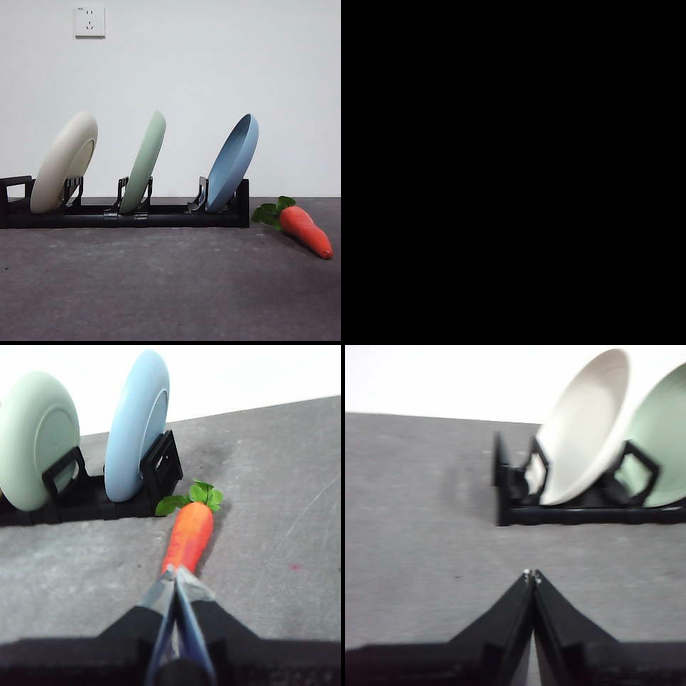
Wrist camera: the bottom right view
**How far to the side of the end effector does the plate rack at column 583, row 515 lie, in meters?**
About 0.064 m to the right, I think.

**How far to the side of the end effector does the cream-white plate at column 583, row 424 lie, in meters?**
About 0.067 m to the right, I think.

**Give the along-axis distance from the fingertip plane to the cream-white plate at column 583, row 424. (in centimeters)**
The cream-white plate at column 583, row 424 is 31.4 cm ahead.

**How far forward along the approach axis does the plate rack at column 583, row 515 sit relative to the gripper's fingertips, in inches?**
I'd say 10.2 in.

